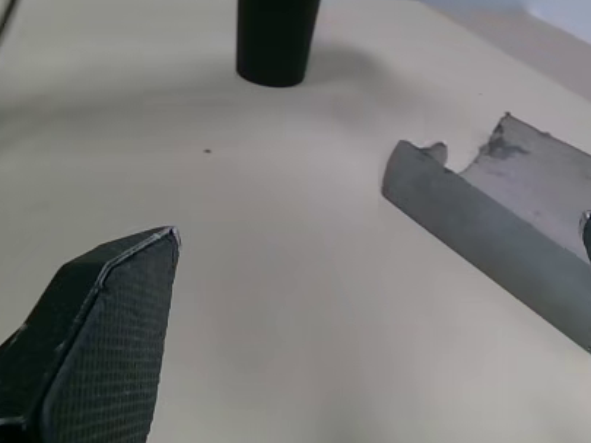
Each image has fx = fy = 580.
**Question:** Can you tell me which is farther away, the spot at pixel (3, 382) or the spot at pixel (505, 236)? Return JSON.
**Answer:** {"value": "spot at pixel (505, 236)"}

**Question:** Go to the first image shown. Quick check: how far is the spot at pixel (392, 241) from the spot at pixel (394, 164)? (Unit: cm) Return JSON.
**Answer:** {"value_cm": 5.0}

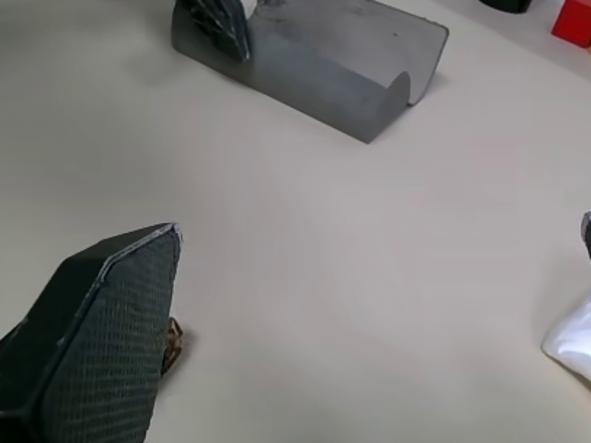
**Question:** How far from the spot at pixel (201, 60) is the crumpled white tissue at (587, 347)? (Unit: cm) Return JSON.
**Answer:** {"value_cm": 27.7}

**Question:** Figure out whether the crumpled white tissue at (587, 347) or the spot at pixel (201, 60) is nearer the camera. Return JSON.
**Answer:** {"value": "crumpled white tissue at (587, 347)"}

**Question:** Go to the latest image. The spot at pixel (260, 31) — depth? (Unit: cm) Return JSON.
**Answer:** {"value_cm": 34.4}

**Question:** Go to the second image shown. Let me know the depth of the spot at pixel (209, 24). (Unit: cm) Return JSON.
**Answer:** {"value_cm": 34.6}

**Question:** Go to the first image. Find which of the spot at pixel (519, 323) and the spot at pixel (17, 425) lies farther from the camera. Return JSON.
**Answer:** {"value": "spot at pixel (519, 323)"}

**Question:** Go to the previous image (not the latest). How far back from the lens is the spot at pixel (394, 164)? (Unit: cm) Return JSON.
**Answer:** {"value_cm": 33.9}

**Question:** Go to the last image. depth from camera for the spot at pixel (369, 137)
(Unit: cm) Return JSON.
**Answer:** {"value_cm": 33.2}

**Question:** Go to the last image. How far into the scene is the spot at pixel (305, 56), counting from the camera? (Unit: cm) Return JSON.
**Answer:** {"value_cm": 33.4}

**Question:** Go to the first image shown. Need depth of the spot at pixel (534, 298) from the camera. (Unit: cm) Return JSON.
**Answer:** {"value_cm": 28.2}

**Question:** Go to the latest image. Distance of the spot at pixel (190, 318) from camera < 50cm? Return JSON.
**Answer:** {"value": true}

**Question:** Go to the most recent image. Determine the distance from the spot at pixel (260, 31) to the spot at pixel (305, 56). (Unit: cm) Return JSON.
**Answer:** {"value_cm": 3.4}

